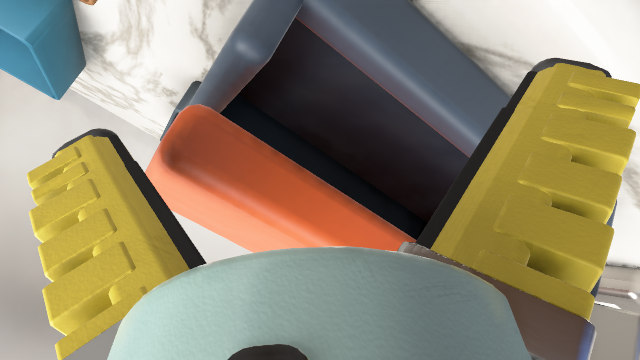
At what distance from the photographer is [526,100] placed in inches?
3.51

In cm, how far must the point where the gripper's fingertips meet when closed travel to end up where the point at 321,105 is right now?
14.9

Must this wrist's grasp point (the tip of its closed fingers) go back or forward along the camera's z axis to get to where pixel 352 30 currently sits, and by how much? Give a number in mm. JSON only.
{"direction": "forward", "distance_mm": 56}

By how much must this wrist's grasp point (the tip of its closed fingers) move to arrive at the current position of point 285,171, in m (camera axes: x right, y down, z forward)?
(-0.013, 0.009, 0.033)

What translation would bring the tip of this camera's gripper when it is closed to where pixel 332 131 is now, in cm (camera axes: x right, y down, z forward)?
(1.0, -2.4, 17.3)

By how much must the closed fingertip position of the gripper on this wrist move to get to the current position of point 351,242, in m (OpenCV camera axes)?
(0.013, 0.038, 0.044)

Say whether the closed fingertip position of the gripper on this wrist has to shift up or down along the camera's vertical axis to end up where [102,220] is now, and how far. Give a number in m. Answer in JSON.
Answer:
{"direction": "down", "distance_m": 0.021}

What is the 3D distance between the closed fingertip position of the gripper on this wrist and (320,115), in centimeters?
16.2

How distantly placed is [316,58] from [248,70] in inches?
2.58

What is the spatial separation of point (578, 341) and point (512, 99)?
0.197 ft

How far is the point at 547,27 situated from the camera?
0.176 m

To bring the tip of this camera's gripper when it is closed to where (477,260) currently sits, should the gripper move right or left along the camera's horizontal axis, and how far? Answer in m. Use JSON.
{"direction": "right", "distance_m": 0.025}

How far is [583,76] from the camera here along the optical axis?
8.9cm

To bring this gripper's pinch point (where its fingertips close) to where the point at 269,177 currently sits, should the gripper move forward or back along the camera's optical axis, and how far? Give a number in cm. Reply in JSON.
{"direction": "forward", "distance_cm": 3.0}

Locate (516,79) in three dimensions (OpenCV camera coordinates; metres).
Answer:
(0.106, -0.054, 0.211)

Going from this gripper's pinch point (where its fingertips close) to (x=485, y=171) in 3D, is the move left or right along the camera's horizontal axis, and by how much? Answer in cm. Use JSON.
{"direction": "right", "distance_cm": 3.3}

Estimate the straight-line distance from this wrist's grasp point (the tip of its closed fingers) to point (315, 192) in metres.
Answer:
0.042

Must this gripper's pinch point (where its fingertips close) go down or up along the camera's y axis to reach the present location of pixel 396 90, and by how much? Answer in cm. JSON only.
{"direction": "up", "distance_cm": 3.2}

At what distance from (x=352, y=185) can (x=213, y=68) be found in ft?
0.655

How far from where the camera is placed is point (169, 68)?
1.312 feet
